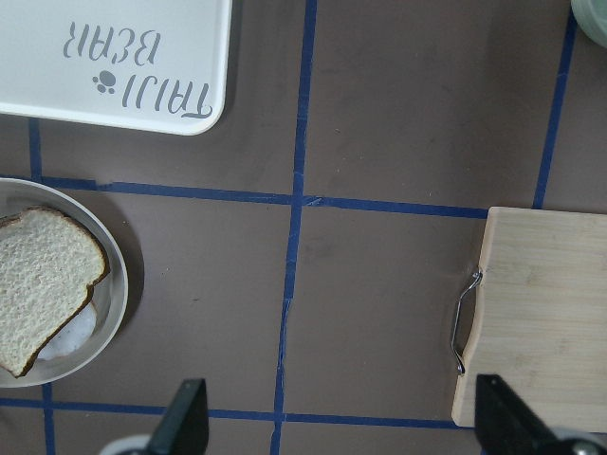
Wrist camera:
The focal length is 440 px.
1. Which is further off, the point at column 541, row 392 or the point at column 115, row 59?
The point at column 541, row 392, it's more distant.
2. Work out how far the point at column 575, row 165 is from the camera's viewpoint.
Close to 42.6 centimeters.
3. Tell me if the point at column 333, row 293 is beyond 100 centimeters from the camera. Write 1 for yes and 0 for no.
0
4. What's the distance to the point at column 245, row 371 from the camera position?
That's 46.4 centimeters.
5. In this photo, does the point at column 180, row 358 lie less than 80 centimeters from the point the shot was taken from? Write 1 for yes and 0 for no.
1
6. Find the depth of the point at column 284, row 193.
I'd say 42.4 centimeters.
